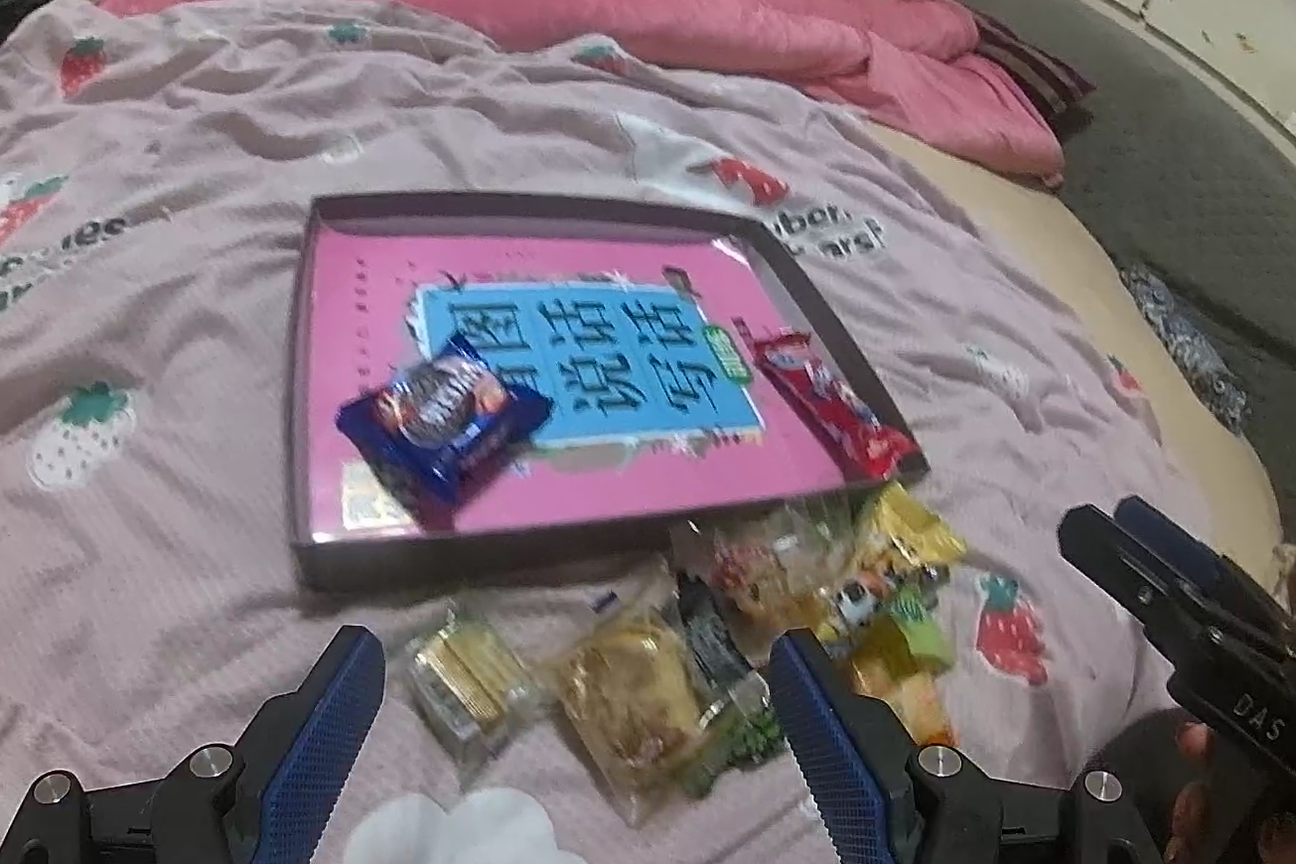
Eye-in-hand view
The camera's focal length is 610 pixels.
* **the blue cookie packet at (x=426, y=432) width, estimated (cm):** 6.5
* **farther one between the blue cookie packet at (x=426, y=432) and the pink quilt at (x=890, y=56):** pink quilt
